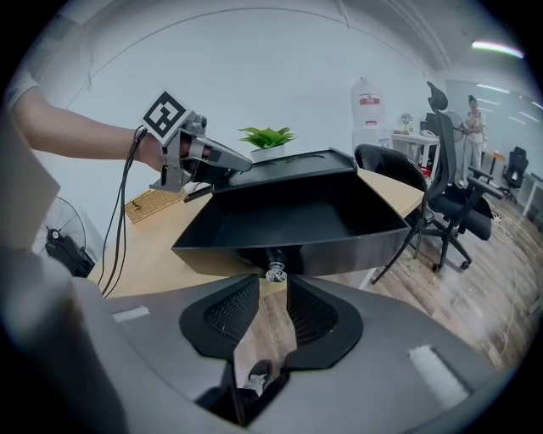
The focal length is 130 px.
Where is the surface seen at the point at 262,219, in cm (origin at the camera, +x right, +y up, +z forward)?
(-1.7, -1.0, 20.8)

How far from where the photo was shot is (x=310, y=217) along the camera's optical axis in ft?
0.627

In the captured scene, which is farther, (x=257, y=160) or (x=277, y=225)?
(x=257, y=160)

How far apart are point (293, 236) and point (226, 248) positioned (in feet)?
0.293

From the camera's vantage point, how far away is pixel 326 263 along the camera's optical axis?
118mm

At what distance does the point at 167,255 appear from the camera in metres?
0.200

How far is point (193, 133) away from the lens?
0.160m

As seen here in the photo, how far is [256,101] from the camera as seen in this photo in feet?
2.497

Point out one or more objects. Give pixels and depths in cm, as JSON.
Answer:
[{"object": "drawer", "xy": [288, 224], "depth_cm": 19.0}]

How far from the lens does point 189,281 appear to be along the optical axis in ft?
0.482

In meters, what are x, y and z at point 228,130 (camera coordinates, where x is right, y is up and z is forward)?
(-0.320, 0.608, 0.809)

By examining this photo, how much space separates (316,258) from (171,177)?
242mm

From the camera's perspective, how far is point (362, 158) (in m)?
0.590

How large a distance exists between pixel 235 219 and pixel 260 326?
0.748m

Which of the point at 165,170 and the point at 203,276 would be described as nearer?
the point at 203,276

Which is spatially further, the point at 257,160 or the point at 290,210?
the point at 257,160

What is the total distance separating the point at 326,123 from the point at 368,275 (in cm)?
121.6

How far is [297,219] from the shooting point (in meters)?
0.194
